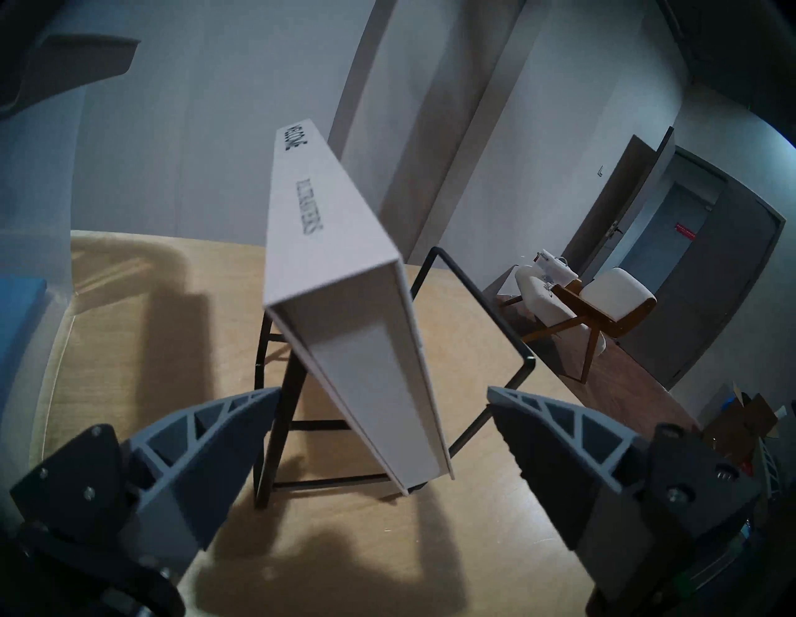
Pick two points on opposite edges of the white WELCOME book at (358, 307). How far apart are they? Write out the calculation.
Real span ≈ 3.3 cm
Edges: (294, 350), (406, 276)
Apparent span = √((406 − 294)² + (350 − 276)²) = 134 px
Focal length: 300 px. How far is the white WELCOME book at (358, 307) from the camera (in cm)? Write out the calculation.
Distance from the camera = focal length × real span / apparent span = 300 × 3.3 / 134 = 7.4 cm
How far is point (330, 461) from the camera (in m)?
0.211
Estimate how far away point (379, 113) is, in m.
1.312
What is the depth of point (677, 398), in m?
2.537
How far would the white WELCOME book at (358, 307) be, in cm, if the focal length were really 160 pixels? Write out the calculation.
Distance from the camera = focal length × real span / apparent span = 160 × 3.3 / 134 = 3.9 cm
